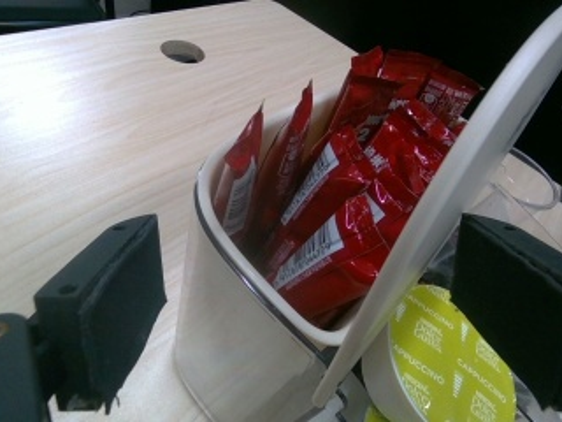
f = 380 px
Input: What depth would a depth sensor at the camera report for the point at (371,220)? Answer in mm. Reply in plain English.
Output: Looks like 108 mm.
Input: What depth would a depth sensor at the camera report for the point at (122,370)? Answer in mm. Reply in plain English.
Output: Looks like 74 mm.
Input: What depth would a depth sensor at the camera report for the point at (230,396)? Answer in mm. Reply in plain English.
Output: Looks like 161 mm.
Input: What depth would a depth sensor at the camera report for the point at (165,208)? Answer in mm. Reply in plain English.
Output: Looks like 279 mm.
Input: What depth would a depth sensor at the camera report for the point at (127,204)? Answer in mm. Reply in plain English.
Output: Looks like 270 mm.
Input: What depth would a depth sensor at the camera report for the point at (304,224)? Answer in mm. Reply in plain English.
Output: Looks like 139 mm.
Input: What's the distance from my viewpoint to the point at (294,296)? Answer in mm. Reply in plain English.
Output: Depth: 124 mm.
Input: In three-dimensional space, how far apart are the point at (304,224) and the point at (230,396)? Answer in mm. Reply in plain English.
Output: I'd say 83 mm.
